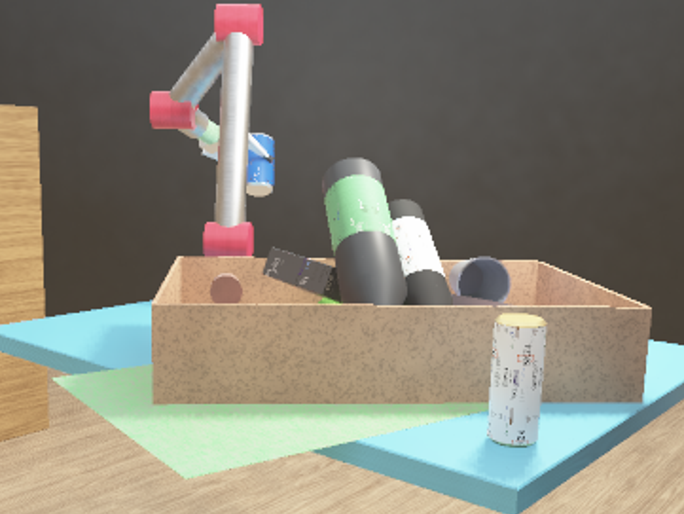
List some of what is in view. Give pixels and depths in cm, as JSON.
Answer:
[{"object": "cup", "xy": [480, 279], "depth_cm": 138.5}, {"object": "bottle", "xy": [362, 236], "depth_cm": 113.2}, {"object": "can", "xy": [516, 380], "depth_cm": 87.1}, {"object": "box", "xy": [304, 274], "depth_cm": 117.6}]

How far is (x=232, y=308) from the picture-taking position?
983 mm

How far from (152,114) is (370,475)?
1552 millimetres

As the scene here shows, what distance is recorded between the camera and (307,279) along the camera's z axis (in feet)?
3.834

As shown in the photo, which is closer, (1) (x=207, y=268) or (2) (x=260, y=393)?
(2) (x=260, y=393)

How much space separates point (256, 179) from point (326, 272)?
70.9 centimetres

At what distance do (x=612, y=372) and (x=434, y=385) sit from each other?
22.3cm

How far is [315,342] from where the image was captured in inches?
39.36

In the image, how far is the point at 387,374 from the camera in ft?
3.330

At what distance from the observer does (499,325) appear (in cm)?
87.8

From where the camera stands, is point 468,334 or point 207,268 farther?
point 207,268

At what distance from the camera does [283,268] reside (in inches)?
47.32

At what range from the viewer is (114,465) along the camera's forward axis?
2747 millimetres

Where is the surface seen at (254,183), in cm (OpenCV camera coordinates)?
(-18.5, -15.6, 181.6)

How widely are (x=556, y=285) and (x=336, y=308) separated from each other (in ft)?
1.603

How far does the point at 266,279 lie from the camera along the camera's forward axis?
1.381 meters

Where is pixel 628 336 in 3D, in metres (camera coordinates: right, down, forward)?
(0.349, 0.097, 1.043)
